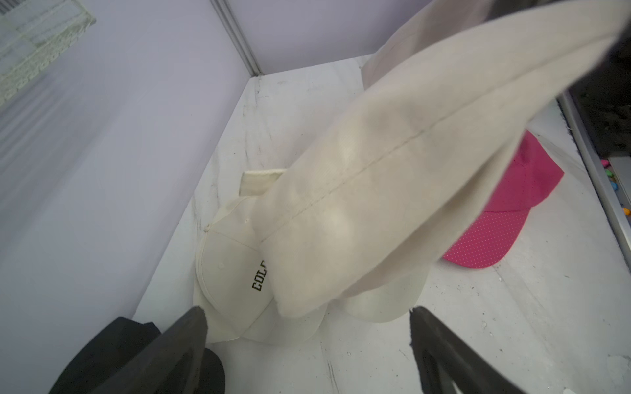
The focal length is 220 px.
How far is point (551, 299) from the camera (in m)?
0.25
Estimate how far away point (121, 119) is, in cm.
42.4
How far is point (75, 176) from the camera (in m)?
0.37
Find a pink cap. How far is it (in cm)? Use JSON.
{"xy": [533, 174], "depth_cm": 28.4}
